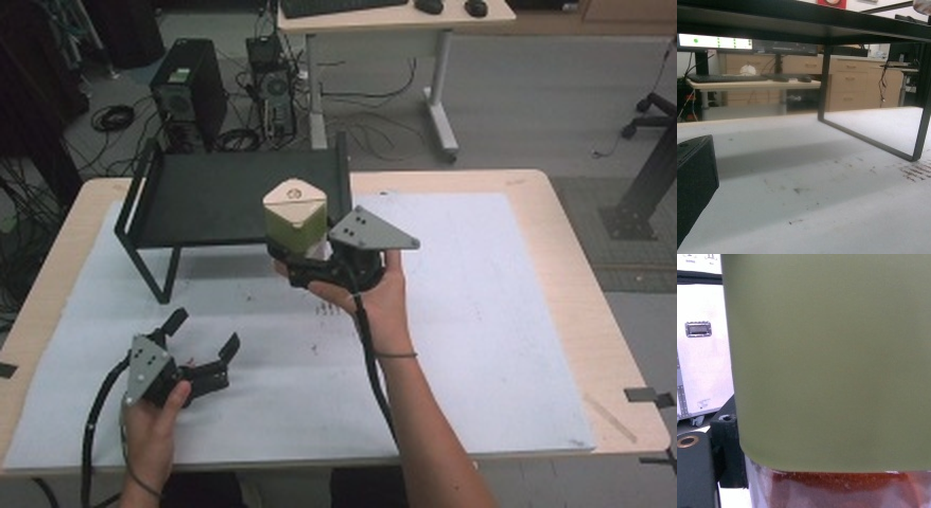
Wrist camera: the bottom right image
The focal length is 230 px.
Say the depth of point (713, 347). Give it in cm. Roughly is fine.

Its depth is about 168 centimetres.

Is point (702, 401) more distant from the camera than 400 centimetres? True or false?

False

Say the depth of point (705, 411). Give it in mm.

1744 millimetres, roughly.

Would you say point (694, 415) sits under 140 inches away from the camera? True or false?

True

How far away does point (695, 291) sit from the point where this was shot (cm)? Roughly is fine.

Around 155 centimetres.

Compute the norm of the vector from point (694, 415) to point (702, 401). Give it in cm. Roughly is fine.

11 centimetres or so.

